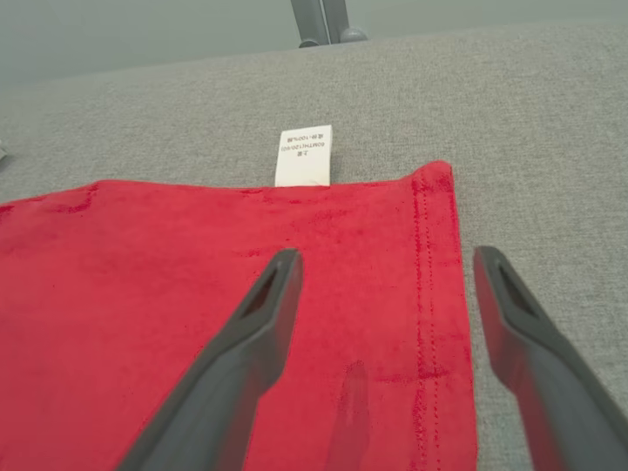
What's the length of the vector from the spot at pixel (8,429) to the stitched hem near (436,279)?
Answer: 17 cm or so.
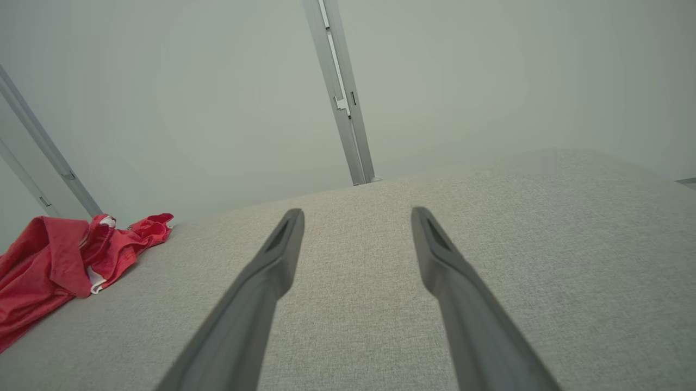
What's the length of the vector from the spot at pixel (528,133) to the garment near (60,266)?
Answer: 97 cm or so.
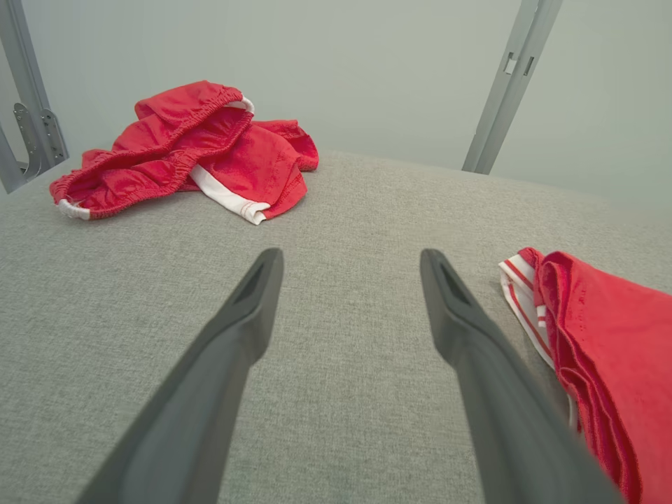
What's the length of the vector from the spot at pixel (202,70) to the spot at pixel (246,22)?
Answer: 12 cm or so.
